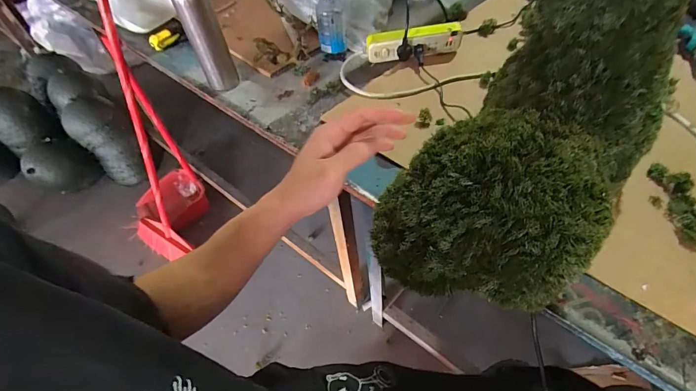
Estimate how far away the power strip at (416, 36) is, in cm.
77.4
